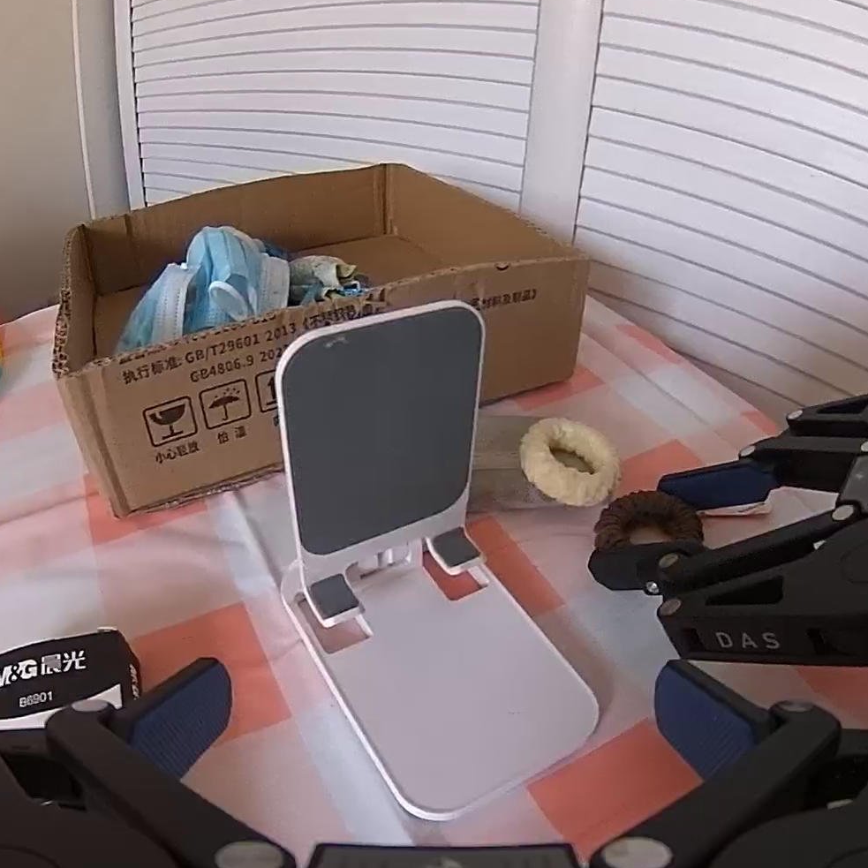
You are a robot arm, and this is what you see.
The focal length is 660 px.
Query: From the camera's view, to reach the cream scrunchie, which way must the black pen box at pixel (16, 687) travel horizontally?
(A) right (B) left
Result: (A)
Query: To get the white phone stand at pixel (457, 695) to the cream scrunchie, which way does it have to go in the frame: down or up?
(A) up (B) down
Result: (A)
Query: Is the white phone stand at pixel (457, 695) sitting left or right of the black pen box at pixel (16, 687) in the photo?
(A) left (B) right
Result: (B)
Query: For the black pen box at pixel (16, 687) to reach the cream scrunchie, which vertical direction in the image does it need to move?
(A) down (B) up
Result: (B)
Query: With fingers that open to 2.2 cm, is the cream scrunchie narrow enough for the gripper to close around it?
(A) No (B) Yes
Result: (A)
